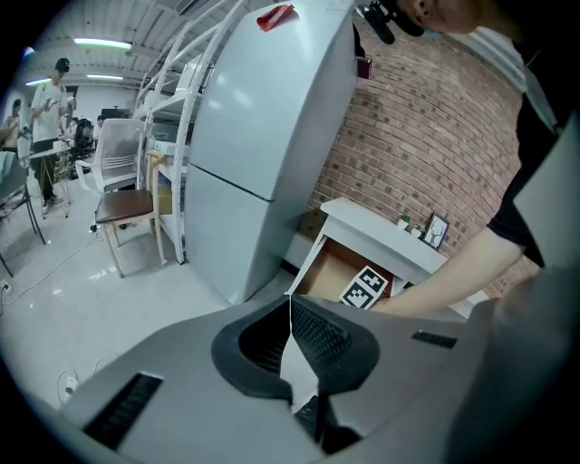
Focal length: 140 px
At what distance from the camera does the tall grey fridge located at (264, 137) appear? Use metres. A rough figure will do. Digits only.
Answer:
0.35
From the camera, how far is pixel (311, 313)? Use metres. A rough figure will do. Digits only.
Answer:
0.08
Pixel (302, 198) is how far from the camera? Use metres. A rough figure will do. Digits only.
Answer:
0.71
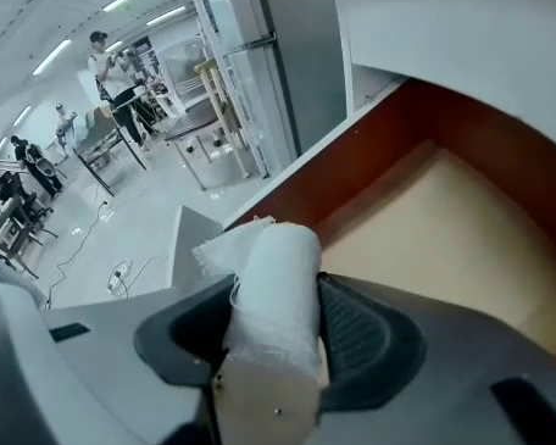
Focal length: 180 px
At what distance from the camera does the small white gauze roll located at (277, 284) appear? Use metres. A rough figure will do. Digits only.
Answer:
0.10
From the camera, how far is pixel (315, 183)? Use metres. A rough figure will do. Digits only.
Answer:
0.20
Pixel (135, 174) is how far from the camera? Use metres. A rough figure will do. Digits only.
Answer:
1.72
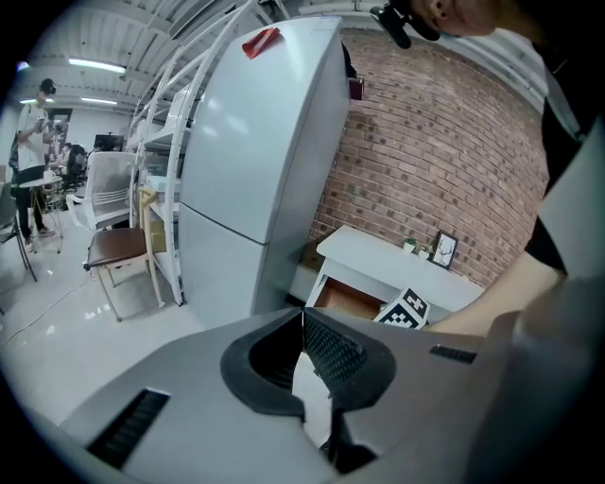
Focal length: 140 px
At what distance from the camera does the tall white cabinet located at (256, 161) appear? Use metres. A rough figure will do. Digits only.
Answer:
0.35
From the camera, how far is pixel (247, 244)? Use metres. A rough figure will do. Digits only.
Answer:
0.41
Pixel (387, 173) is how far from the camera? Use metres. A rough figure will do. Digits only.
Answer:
0.73
